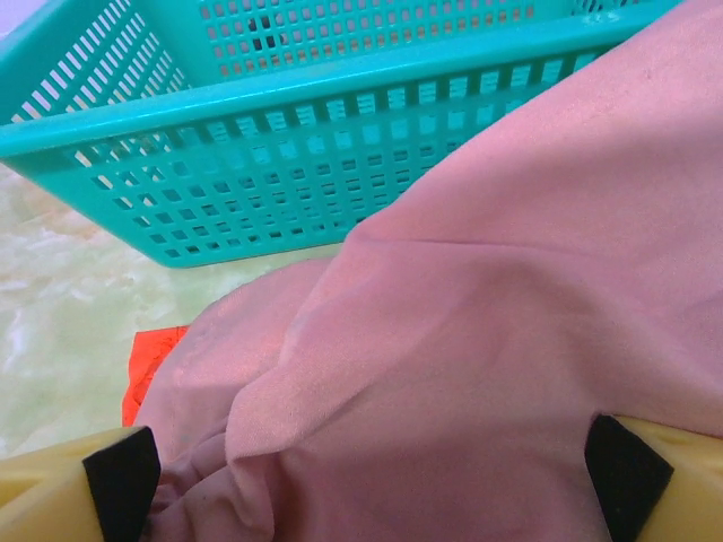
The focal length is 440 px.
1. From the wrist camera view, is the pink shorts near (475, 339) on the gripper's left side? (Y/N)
N
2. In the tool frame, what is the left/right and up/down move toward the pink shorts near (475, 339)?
2.1 cm to the right, 2.1 cm up
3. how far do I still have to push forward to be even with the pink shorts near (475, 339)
0.9 cm
